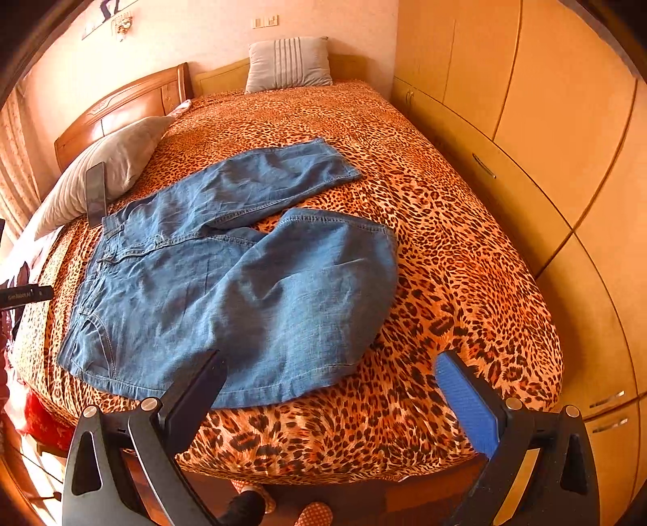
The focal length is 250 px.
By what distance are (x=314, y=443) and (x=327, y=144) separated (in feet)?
1.916

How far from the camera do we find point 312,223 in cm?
31.9

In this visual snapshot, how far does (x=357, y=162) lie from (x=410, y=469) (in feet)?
1.797

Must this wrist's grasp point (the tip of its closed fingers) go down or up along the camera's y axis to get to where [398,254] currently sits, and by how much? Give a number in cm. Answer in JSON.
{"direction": "up", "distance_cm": 6.9}

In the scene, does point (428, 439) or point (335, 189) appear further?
point (335, 189)

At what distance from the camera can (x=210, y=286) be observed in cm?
30.9

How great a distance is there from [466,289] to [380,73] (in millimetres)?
1786

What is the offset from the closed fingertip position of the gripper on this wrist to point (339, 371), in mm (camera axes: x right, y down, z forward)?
(8, 47, 83)

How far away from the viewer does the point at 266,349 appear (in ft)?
0.850

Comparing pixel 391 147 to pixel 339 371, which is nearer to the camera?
pixel 339 371

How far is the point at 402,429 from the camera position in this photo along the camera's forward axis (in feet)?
0.704

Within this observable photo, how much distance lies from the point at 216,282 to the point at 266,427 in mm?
197

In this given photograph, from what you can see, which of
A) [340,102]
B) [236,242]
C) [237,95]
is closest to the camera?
[236,242]

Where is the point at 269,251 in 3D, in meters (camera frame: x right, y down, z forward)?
(-0.076, -0.033, 0.308)

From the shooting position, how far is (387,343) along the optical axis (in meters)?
0.267

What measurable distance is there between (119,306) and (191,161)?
45.1cm

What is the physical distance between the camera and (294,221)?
12.52 inches

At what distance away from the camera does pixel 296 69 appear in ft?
3.408

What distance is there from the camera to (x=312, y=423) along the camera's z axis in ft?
0.719

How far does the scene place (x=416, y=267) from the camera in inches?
13.15

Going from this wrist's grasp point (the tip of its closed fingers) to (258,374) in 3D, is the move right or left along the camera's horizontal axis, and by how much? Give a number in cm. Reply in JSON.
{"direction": "left", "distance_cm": 7.6}

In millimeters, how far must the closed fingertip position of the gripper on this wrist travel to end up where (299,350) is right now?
115

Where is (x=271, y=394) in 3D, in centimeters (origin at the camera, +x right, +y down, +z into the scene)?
(-5.9, 11.8, 22.7)

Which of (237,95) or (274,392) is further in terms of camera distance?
(237,95)

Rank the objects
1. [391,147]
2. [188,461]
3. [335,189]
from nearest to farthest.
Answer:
[188,461]
[335,189]
[391,147]

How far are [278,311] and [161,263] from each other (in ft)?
0.731

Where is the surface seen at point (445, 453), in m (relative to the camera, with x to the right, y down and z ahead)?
(0.124, 0.188, 0.195)
